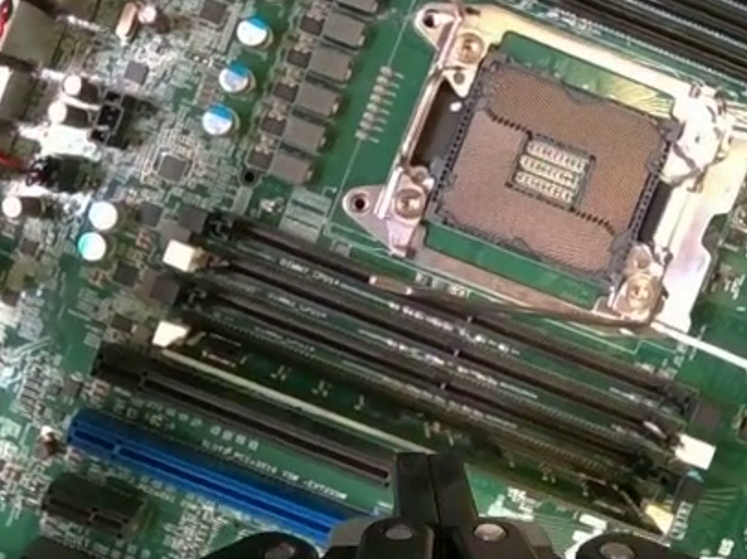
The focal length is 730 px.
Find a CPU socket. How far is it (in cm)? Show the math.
Position in the image: (589, 184)
Edges: (413, 118), (704, 232)
Size in pixels = √((704 - 413)² + (232 - 118)²) = 313 px
True size ≈ 8.6 cm
Depth = focal length · true size / size in pixels = 730 · 8.6 / 313 = 20.1 cm
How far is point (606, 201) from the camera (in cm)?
20.7
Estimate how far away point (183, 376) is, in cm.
20.5
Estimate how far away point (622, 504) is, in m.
0.192
